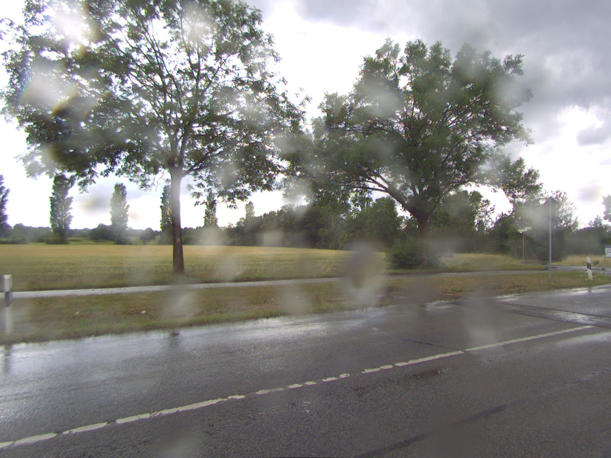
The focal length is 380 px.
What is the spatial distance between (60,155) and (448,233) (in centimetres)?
6651

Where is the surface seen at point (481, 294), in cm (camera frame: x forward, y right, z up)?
(1066, 501, -180)

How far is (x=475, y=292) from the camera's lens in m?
10.8

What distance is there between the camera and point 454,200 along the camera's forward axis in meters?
26.3

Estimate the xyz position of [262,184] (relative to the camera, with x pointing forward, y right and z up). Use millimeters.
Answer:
(16420, -1850, 1849)

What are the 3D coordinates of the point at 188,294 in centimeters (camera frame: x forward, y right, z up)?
(1036, -322, -173)

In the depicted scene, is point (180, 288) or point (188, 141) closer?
point (180, 288)

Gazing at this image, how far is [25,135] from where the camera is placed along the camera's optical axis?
1209 cm

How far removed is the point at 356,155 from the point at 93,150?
1087 centimetres

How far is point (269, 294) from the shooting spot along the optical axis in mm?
10394

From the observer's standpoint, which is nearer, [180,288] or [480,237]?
[180,288]

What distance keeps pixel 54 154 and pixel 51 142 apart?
0.33m

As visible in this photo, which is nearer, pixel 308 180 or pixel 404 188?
pixel 308 180

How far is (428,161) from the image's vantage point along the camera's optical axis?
19061 millimetres

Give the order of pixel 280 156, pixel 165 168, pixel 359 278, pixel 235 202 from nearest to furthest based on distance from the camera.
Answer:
pixel 359 278 < pixel 280 156 < pixel 165 168 < pixel 235 202

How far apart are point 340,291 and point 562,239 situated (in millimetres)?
61354

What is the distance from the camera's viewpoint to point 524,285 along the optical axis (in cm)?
1238

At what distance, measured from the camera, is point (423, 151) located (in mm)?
19228

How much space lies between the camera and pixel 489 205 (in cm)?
6654

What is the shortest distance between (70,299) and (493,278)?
1473 centimetres

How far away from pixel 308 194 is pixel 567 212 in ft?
182

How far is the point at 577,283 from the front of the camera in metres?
13.6

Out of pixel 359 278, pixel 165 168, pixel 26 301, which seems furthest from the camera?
pixel 165 168
